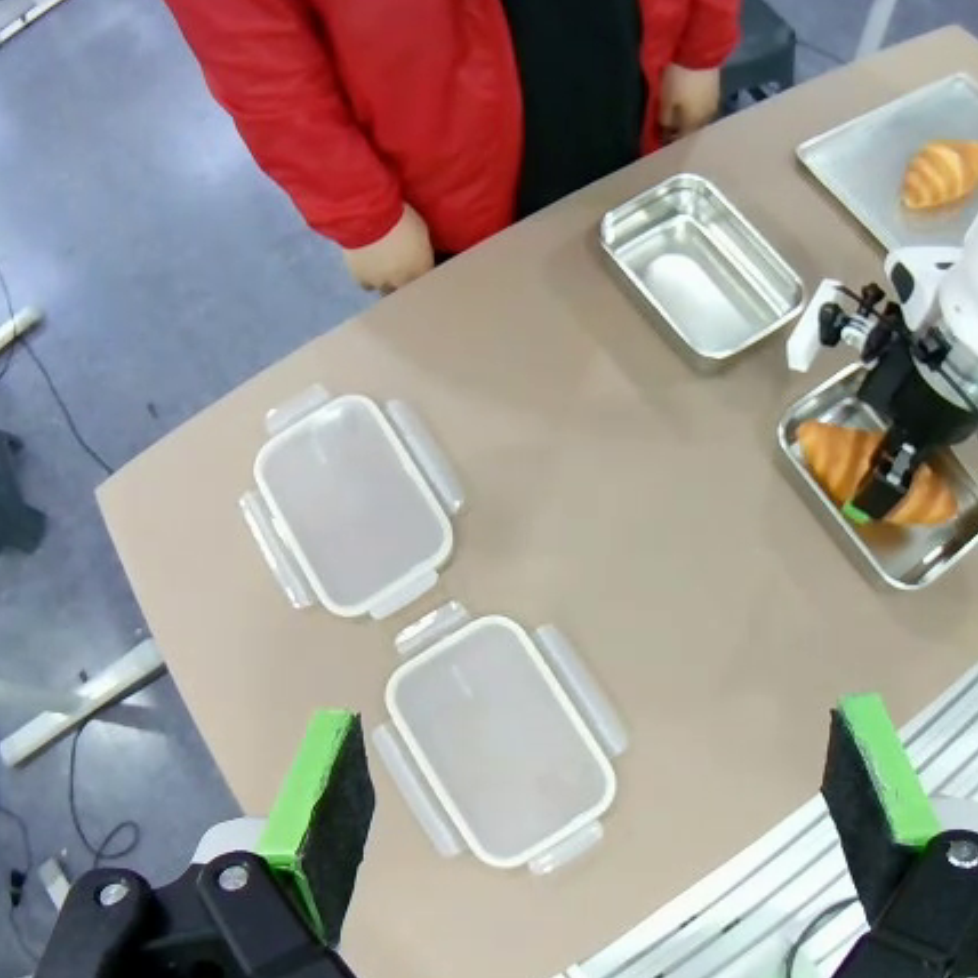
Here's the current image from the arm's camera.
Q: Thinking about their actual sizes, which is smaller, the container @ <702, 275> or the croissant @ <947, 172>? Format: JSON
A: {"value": "croissant"}
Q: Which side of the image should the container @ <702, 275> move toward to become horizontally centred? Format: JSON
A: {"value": "left"}
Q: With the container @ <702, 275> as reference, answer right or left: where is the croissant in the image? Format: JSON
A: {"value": "right"}
